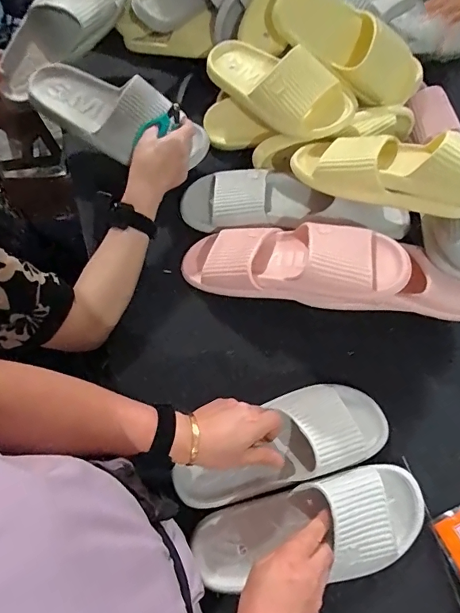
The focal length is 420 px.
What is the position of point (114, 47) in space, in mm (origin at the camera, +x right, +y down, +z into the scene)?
(-227, -508, 832)

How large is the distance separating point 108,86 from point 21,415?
0.576 meters

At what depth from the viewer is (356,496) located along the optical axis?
48.5cm

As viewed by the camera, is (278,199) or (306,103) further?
(278,199)

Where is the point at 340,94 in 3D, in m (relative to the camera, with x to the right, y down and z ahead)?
(0.157, -0.303, 0.606)

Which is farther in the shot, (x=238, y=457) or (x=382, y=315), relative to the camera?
(x=382, y=315)

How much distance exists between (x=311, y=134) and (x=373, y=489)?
1.605 ft

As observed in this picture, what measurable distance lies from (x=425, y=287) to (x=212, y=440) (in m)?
0.336

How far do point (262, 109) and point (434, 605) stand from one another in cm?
67.0

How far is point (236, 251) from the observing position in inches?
23.31

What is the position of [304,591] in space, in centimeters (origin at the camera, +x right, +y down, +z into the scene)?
(7.1, 27.0, 40.3)

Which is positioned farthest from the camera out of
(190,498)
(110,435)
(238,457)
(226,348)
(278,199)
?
(278,199)

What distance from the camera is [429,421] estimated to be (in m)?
0.577

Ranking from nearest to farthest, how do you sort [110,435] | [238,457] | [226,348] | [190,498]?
[110,435] < [238,457] < [190,498] < [226,348]

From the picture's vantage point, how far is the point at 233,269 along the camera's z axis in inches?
22.74

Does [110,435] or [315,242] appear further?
[315,242]

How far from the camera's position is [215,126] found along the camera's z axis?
725mm

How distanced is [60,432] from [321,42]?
680 millimetres

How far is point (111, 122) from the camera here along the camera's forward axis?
2.094 feet

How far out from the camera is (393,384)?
1.968 feet

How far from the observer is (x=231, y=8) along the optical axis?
0.715 m

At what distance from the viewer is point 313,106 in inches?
24.02

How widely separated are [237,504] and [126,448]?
17.1cm
